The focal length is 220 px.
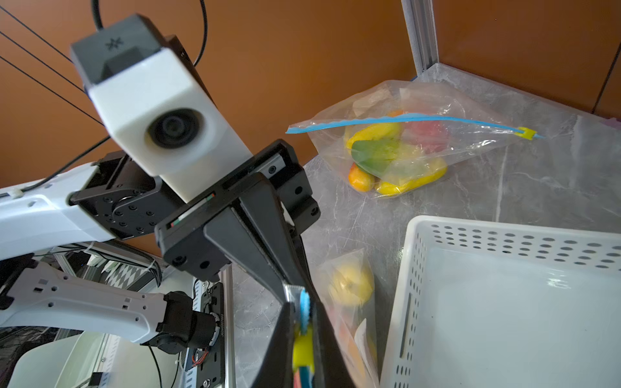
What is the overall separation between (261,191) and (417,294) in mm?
281

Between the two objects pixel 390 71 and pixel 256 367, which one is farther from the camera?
pixel 390 71

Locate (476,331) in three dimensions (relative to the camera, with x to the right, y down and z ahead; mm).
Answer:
(215, 165, 271)

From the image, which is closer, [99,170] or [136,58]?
[136,58]

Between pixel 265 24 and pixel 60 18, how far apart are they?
346 mm

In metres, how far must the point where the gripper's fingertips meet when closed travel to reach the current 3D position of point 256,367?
0.408

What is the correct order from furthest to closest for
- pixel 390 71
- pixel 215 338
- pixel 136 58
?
pixel 390 71
pixel 215 338
pixel 136 58

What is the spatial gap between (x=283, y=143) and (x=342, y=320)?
0.843 ft

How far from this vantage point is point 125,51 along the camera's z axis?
0.238ft

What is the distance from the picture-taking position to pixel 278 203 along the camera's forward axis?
0.127m

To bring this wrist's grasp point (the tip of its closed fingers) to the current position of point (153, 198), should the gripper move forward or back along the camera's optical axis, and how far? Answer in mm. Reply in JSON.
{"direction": "forward", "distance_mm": 94}

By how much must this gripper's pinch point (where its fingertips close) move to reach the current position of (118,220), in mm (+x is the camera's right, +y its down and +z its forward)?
(-171, -24, 104)

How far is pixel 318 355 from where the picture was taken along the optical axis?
0.217 ft

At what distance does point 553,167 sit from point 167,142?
472 mm

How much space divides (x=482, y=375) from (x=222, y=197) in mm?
342

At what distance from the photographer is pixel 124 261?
68.8 centimetres

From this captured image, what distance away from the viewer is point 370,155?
35.1 centimetres

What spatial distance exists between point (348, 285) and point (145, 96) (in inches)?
12.61

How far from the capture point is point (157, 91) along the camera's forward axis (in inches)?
3.02

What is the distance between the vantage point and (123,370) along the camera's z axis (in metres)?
0.601

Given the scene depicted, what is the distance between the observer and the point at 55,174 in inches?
8.52

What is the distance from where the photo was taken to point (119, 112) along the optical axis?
0.241ft

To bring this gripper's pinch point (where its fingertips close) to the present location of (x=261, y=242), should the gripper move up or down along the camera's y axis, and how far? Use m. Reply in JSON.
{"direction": "up", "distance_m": 0.024}

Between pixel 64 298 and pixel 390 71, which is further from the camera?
pixel 390 71

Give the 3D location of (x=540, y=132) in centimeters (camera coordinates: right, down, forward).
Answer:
(37.4, -8.4, 34.3)

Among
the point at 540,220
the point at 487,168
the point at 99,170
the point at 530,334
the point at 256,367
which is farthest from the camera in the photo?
the point at 256,367

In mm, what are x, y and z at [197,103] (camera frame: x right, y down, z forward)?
(-42, -32, 86)
